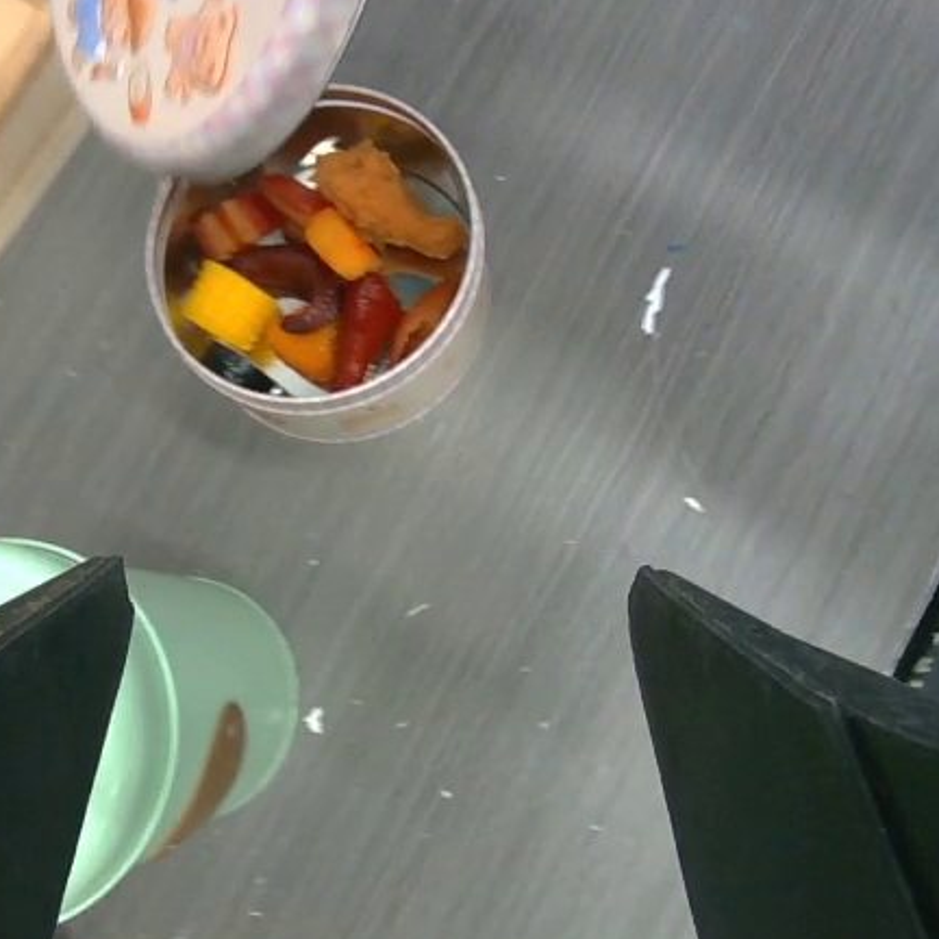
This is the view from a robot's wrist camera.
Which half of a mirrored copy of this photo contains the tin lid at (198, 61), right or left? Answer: Right
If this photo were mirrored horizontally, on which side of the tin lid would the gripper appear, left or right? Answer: Left
